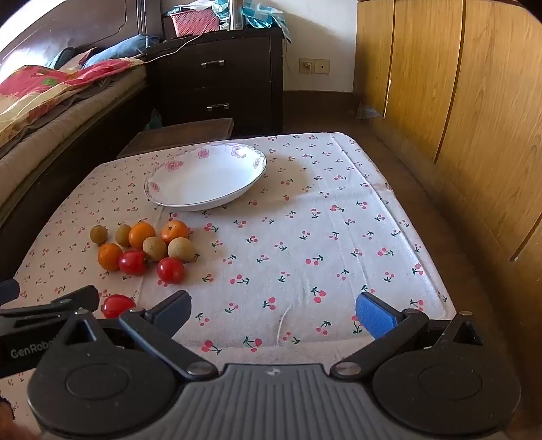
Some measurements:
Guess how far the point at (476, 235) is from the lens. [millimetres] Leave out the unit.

531

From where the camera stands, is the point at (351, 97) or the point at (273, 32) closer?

point at (273, 32)

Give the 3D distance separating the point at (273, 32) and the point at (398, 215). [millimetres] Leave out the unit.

912

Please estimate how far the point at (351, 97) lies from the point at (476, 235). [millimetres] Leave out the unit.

1124

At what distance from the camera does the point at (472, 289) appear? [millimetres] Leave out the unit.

497

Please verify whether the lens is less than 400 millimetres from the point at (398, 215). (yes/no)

yes

